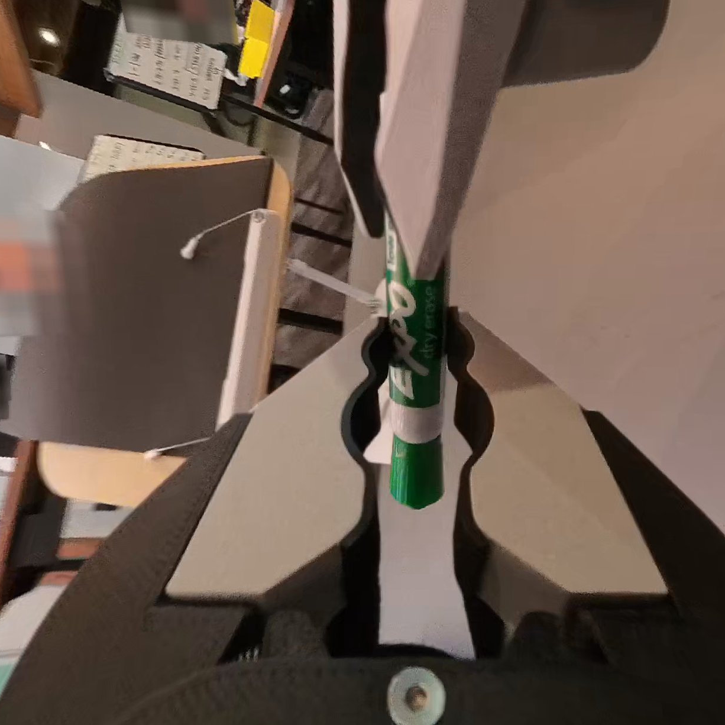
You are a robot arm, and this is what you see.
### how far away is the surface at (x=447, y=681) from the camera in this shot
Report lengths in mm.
Estimated at 49 mm.

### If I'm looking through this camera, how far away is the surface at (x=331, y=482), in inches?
It's about 3.2 in away.

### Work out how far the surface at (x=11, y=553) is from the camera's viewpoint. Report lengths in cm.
The camera is 145.6 cm from the surface at (x=11, y=553).

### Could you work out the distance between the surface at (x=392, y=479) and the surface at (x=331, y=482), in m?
The distance is about 0.078 m.

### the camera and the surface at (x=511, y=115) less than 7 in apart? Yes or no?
No

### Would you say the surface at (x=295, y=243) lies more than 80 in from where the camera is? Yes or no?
Yes

